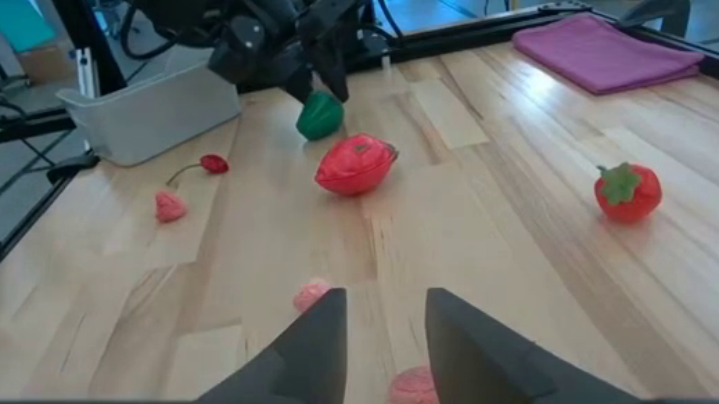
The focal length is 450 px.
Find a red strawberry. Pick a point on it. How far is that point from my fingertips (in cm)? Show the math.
Where the fingertips would meet: at (394, 301), depth ≈ 10.9 cm
Red strawberry: at (625, 187), depth ≈ 29.0 cm
Ahead = object depth - fingertip depth = 29.0 - 10.9 = 18.1 cm
Right of the fingertips ≈ 16.8 cm
Down from the fingertips ≈ -4.3 cm
Distance = sqrt(ahead^2 + right^2 + down^2) = sqrt(18.1^2 + 16.8^2 + (-4.3)^2) = 25.1 cm
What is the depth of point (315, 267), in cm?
32.8
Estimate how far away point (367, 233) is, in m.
0.350
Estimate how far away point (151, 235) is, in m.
0.403
